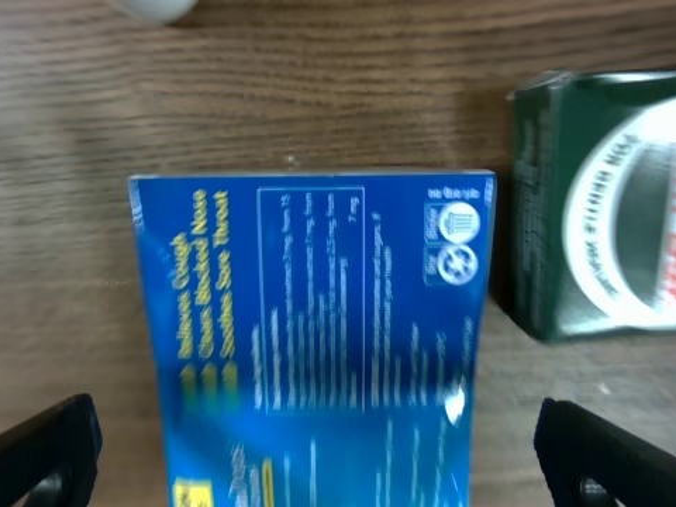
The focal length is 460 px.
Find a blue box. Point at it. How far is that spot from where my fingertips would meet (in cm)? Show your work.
Where the fingertips would meet: pixel (328, 419), depth ≈ 9.5 cm
Blue box: pixel (313, 273), depth ≈ 9.8 cm
Ahead = object depth - fingertip depth = 9.8 - 9.5 = 0.3 cm
Right of the fingertips ≈ -0.3 cm
Down from the fingertips ≈ -3.0 cm
Distance = √(ahead² + right² + down²) = √(0.3² + (-0.3)² + (-3.0)²) = 3.0 cm
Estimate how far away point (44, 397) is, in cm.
14.5
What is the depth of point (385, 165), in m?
0.130
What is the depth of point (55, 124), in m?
0.128
